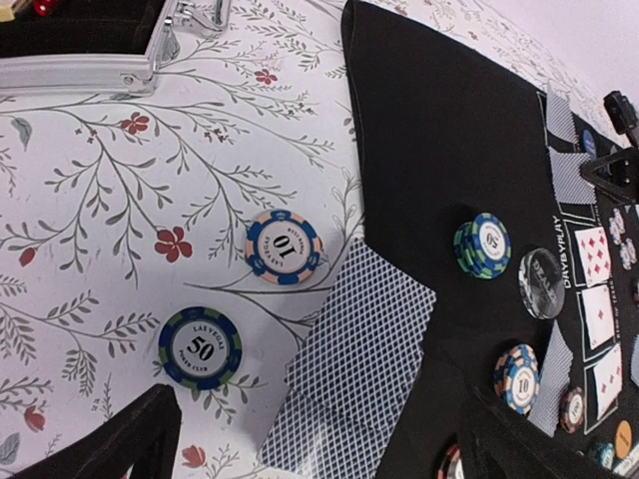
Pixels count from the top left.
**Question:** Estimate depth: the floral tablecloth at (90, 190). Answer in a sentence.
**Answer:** The distance from the camera to the floral tablecloth at (90, 190) is 14.9 centimeters.

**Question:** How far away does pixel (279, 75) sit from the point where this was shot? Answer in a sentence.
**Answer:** Pixel (279, 75) sits 21.3 centimeters from the camera.

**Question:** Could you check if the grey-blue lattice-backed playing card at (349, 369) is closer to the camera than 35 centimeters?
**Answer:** yes

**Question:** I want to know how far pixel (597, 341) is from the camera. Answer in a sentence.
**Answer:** Seen from the camera, pixel (597, 341) lies at a depth of 25.8 centimeters.

